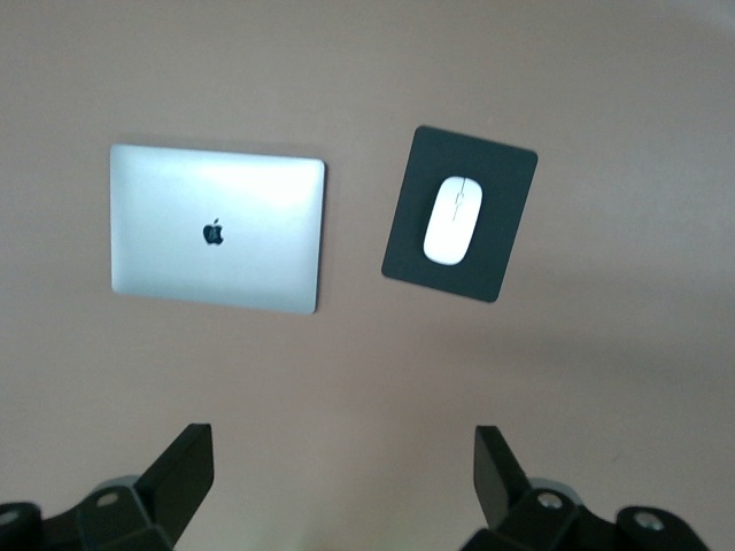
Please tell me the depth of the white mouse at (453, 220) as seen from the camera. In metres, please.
Depth: 0.576 m.
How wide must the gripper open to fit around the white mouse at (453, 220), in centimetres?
roughly 5.8 cm
